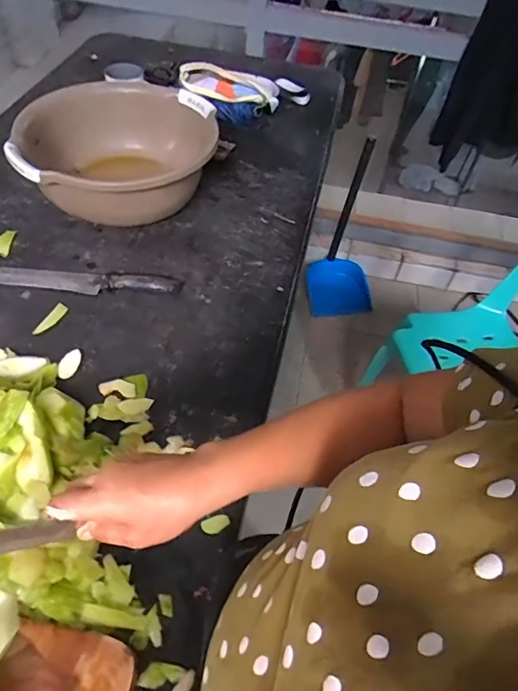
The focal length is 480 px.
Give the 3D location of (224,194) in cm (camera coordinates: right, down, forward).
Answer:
(-6.9, -30.7, 98.2)

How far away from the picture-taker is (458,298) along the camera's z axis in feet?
6.54

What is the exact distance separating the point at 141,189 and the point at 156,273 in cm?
14.0

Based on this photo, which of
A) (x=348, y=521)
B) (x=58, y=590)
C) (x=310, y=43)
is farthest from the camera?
(x=310, y=43)

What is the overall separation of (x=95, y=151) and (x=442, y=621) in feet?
3.34

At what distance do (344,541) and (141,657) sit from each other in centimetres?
35.7

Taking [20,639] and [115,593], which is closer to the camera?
[20,639]

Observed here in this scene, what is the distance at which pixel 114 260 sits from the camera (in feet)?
2.72

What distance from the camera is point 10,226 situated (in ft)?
2.82

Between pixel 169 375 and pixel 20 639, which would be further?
pixel 169 375

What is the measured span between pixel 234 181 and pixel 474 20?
3.431ft

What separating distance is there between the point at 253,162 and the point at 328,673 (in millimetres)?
1024

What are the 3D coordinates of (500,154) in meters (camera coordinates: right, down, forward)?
(0.939, -0.740, 1.871)

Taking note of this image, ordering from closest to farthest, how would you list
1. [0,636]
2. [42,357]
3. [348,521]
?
[348,521], [0,636], [42,357]

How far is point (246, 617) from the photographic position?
12.87 inches

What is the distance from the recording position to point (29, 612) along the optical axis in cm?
48.6

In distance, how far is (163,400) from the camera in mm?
675

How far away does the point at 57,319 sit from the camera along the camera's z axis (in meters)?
0.74

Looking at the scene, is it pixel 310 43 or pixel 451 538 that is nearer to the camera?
pixel 451 538

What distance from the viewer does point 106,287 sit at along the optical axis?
2.546 feet

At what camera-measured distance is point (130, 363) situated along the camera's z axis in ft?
2.32

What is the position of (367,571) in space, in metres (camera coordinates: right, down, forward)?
(0.052, 0.108, 0.231)

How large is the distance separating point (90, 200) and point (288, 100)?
0.67 m
